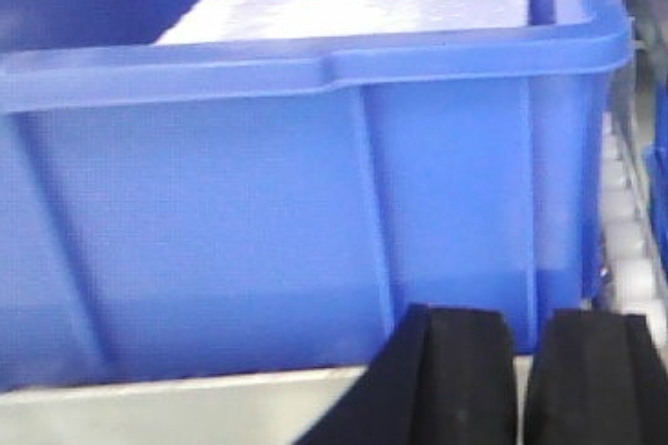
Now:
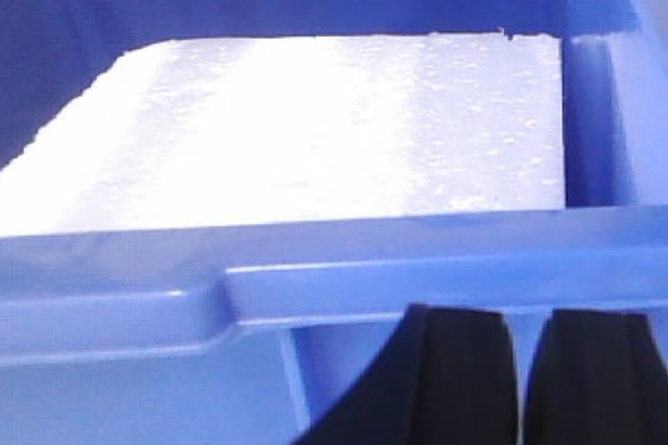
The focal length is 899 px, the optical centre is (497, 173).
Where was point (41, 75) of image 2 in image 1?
[136, 19]
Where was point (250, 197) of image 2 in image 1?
hidden
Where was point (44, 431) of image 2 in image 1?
[223, 160]
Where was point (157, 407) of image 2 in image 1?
[286, 144]
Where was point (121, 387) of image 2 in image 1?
[268, 130]
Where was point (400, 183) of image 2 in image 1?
hidden
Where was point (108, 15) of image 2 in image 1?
out of view
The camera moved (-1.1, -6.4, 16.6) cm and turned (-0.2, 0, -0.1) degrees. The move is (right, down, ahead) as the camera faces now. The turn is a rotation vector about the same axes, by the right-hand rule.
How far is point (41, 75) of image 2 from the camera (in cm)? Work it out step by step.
Same point in image 1: (136, 19)
Lens distortion: small
Corrected for the turn = (136, 19) rotated by (0.2, 0, 0.1) degrees = (136, 15)
Parallax in x = 136 - 41 = 95 px
Pixels from centre = 136 - 497 = -361 px
Depth = (focal length · move right - pixels from centre · move ahead) / parallax = (899 · (-1.1) - (-361) · 16.6) / 95 = (-988.9 - (-5992.6)) / 95 = 5003.7 / 95 = 52.7 cm
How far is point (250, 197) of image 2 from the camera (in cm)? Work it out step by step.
Same point in image 1: hidden, so can't triangulate
Depth by eye ≈ 36.4 cm
